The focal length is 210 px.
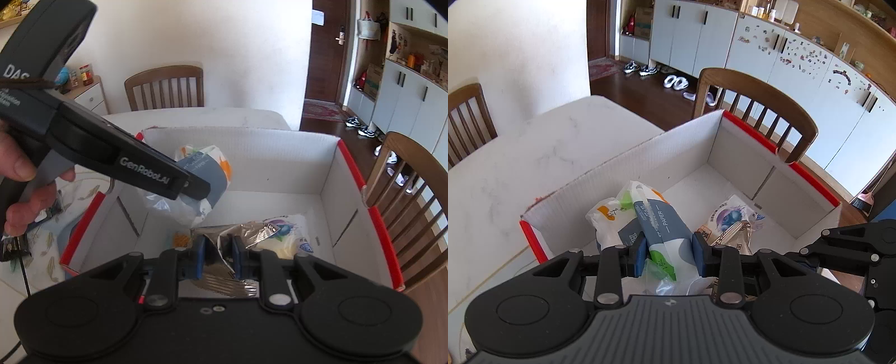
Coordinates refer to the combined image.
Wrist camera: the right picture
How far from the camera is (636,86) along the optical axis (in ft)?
6.728

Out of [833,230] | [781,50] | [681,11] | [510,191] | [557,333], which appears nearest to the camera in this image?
[557,333]

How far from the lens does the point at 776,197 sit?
10.75 inches

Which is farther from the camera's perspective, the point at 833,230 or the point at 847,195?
the point at 847,195

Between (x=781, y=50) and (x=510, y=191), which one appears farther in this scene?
(x=781, y=50)

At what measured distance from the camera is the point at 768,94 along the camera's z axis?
587 millimetres

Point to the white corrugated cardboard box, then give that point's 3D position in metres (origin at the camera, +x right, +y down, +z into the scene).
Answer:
(686, 157), at (0.023, -0.041, 0.288)

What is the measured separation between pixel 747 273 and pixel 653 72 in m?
2.553

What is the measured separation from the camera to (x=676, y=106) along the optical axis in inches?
73.20

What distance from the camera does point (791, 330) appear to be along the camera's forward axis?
0.134ft

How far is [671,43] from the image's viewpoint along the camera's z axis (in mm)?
1825

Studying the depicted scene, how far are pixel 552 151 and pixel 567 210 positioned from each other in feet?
0.704

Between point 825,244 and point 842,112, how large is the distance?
1.641 meters

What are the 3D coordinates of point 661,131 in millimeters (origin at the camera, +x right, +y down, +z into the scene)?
(-16, -108, 399)

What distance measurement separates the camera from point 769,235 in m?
0.281

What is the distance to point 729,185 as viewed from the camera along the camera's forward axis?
0.330m

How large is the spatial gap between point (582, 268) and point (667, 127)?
5.415ft

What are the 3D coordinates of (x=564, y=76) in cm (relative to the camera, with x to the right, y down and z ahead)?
(-57.2, -59.8, 92.0)
